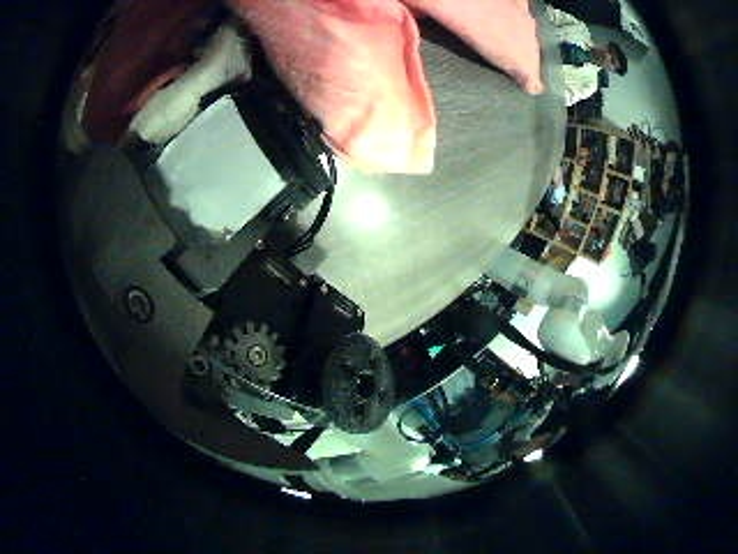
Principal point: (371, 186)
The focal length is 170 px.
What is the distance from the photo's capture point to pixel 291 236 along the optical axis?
0.088m

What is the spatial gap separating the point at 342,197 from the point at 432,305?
19.1cm

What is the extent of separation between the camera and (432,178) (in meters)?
0.122

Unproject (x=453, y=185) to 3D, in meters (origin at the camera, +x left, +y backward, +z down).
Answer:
(-0.066, -0.134, -0.001)

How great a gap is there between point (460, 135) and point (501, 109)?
8.0 centimetres

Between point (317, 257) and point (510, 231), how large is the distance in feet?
1.025

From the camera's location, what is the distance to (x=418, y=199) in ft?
0.396

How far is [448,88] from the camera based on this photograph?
108 millimetres

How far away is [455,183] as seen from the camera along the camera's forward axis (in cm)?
13.5

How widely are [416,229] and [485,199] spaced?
0.098 meters

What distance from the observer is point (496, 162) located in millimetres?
160

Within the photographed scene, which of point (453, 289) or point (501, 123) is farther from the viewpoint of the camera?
point (453, 289)

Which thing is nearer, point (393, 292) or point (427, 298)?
point (393, 292)

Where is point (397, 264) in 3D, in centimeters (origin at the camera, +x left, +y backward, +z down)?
(-2.1, -13.0, 6.1)

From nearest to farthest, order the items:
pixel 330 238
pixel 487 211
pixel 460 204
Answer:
1. pixel 330 238
2. pixel 460 204
3. pixel 487 211

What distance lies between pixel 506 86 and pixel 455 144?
115 millimetres

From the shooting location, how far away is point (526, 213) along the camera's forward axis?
275mm

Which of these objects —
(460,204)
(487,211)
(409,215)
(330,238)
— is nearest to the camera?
(330,238)

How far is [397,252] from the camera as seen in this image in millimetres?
126

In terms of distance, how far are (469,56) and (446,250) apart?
176 mm

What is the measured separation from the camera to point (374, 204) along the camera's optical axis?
10.6 cm

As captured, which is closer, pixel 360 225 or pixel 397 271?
pixel 360 225

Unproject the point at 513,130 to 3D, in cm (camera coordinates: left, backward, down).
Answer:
(-16.9, -16.6, -6.7)
